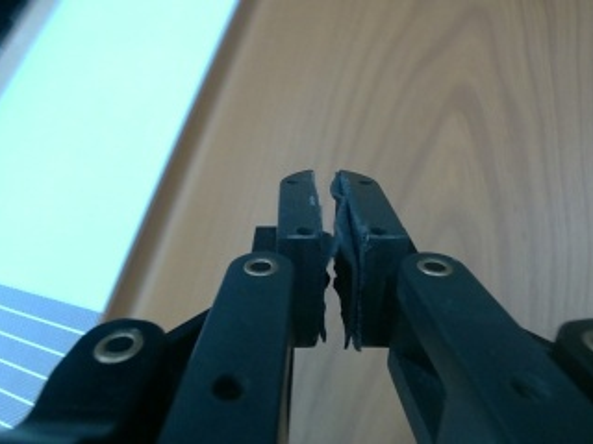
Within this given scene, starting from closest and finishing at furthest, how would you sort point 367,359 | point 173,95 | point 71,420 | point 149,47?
1. point 71,420
2. point 367,359
3. point 173,95
4. point 149,47

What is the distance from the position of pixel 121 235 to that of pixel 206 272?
0.223 feet

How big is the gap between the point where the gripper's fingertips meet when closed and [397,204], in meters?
0.067

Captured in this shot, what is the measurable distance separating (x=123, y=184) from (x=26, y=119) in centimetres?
14.4

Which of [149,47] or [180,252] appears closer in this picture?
[180,252]

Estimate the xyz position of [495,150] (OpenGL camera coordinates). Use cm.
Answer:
(8.2, 2.9, -16.4)

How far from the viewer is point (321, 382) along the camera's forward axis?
15.1 centimetres

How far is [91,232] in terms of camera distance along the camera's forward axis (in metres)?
0.236

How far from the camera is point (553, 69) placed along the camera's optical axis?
17.0 centimetres

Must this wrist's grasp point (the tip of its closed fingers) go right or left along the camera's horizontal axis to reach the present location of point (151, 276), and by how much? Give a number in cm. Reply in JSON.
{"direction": "left", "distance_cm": 8.3}

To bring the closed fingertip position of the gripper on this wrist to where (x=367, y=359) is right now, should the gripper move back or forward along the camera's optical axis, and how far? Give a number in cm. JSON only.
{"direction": "forward", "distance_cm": 3.7}

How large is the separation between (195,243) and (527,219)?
0.480 ft

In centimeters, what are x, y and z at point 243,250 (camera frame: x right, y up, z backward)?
(-2.5, -1.3, -18.8)

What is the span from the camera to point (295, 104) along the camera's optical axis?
215 millimetres

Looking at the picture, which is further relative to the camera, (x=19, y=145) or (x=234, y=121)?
(x=19, y=145)

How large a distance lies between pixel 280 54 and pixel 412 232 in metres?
0.138

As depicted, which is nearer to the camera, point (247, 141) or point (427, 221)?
point (427, 221)

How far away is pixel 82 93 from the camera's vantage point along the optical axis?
30.4cm

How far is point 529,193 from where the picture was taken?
152 mm

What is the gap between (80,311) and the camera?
0.701ft

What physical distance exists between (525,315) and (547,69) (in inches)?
4.23

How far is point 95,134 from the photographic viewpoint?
0.276m

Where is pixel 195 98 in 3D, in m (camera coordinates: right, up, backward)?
(-0.058, 0.071, -0.233)

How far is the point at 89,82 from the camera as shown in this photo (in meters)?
0.307

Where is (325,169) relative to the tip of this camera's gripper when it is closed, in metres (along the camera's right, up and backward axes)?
(0.003, 0.027, -0.079)

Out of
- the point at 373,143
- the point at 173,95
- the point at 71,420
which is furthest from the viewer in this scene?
the point at 173,95

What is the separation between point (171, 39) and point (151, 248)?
6.68 inches
